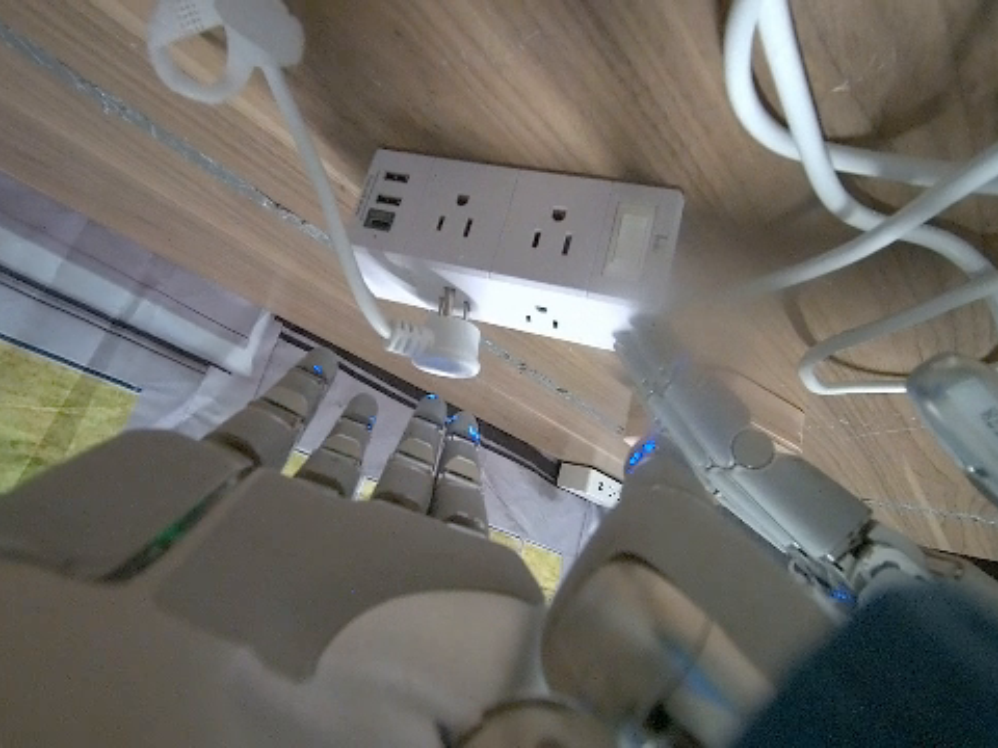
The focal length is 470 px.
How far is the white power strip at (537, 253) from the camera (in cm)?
20.3
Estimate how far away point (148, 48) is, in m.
0.205
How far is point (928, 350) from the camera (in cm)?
24.2
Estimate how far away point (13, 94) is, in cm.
27.8
